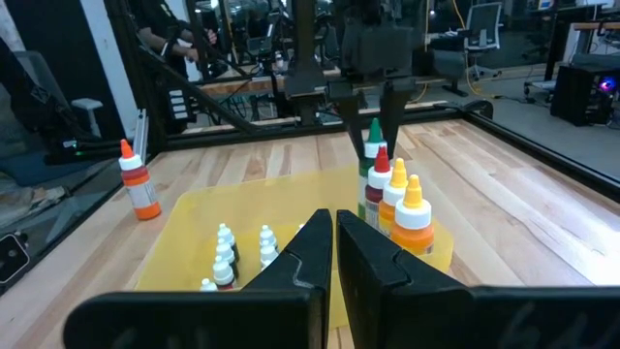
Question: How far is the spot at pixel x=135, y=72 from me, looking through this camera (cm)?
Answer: approx. 67.5 cm

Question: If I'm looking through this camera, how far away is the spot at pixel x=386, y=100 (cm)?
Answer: approx. 33.9 cm

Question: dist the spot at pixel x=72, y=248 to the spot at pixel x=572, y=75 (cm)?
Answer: approx. 401.7 cm

